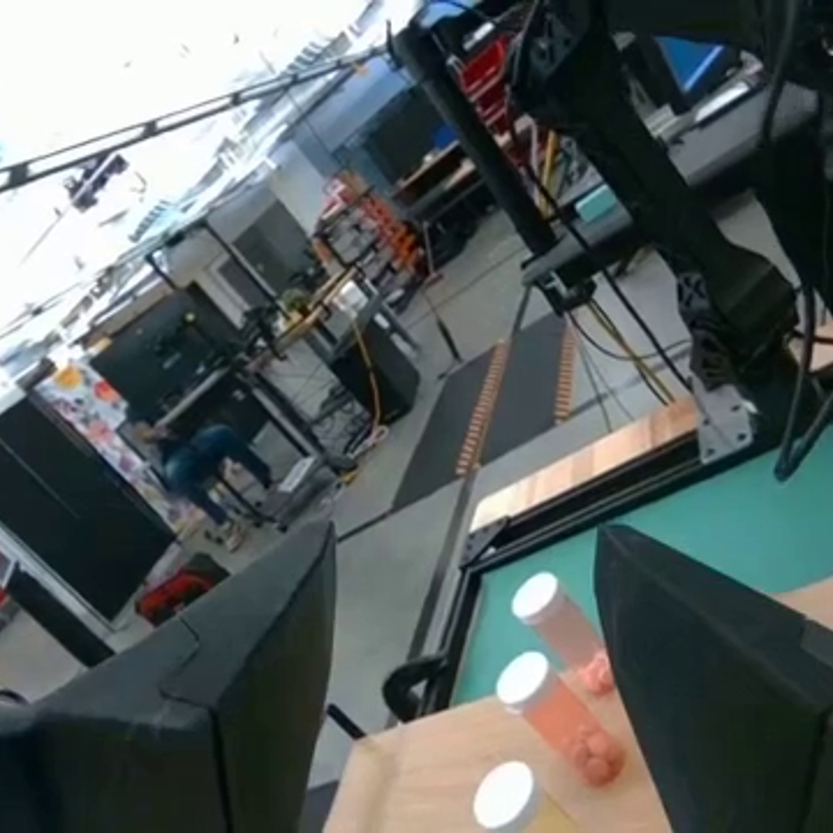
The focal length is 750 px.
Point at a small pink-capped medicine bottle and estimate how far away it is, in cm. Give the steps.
Position in the image: (535, 693)
Opposite edges: (509, 663), (609, 781)
Span in the image = sqrt((609 - 509)^2 + (781 - 663)^2) = 155 px
Real span: about 6.7 cm
Depth = focal length * real span / span in the image = 750 * 6.7 / 155 = 32.4 cm
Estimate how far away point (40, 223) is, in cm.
470.1
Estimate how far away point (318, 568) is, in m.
0.090
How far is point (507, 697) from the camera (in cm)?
31.7
